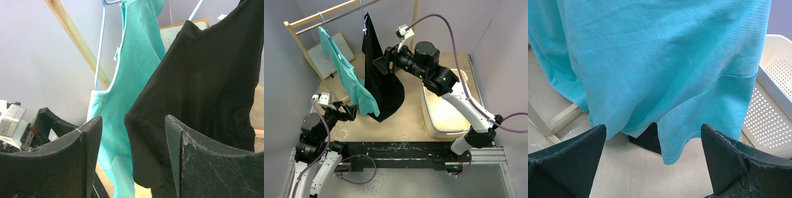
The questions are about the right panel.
The teal hem @ x=679, y=153 is positioned to the gripper's right.
The remaining forward travel before the fingers are even with the teal hem @ x=679, y=153 is 1.7 cm.
